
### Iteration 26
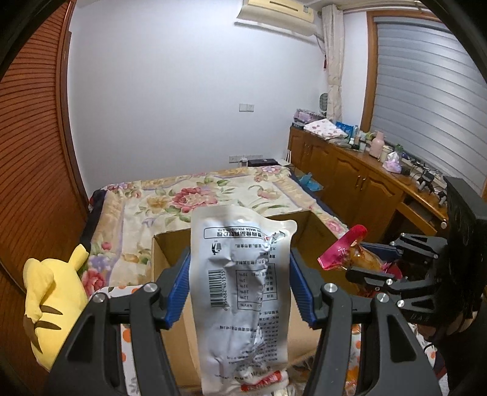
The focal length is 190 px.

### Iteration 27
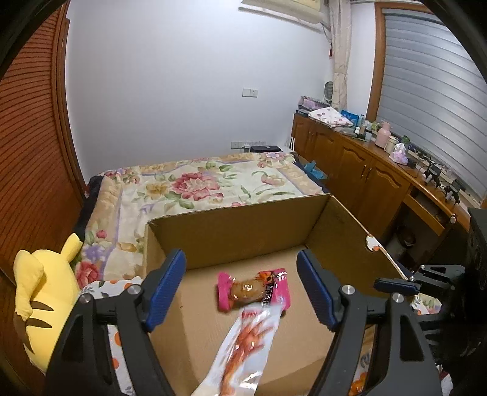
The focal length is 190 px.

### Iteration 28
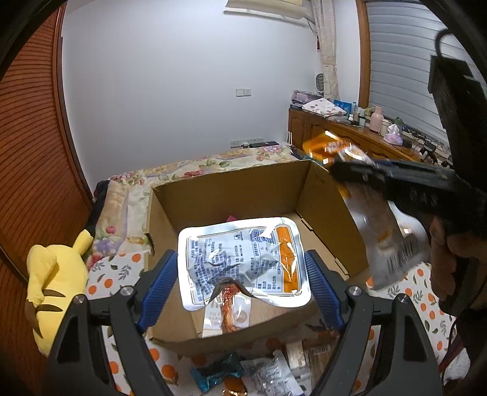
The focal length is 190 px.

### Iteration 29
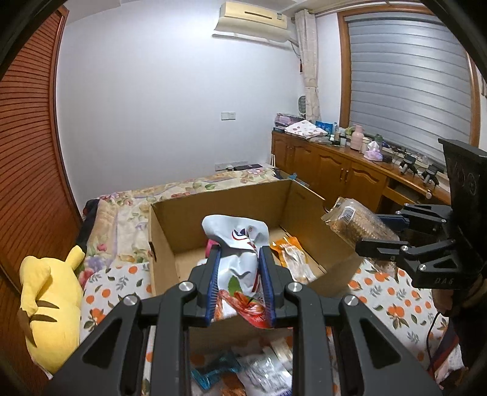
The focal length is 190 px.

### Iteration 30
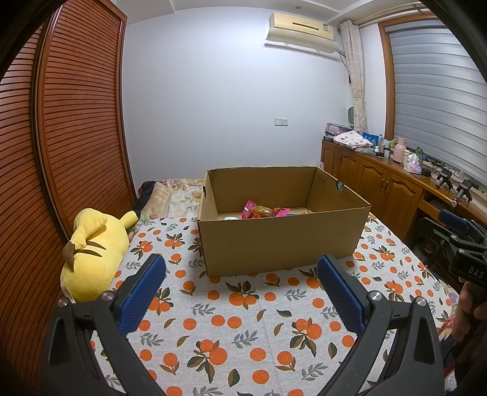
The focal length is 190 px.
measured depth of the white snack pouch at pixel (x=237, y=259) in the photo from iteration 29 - 0.12 metres.
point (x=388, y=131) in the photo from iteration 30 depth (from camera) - 1.44 metres.
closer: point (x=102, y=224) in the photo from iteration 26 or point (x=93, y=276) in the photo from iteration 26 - Point (x=93, y=276) in the photo from iteration 26.
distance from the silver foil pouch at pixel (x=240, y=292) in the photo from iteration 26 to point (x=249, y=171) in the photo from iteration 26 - 1.36 metres.
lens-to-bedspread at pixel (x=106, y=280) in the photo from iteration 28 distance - 0.26 metres.
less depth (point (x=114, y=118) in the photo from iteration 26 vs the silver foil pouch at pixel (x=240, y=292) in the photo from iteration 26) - The silver foil pouch at pixel (x=240, y=292) in the photo from iteration 26.
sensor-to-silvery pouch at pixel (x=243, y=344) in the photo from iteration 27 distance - 0.19 metres.
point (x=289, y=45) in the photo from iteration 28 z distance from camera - 1.56 metres.
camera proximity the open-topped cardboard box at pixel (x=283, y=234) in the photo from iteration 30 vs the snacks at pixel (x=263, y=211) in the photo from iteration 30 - The open-topped cardboard box.
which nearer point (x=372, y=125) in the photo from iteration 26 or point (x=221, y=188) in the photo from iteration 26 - Point (x=221, y=188) in the photo from iteration 26.
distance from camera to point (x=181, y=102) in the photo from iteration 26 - 1.59 metres.
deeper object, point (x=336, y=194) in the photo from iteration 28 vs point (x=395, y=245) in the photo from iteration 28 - Point (x=336, y=194) in the photo from iteration 28.
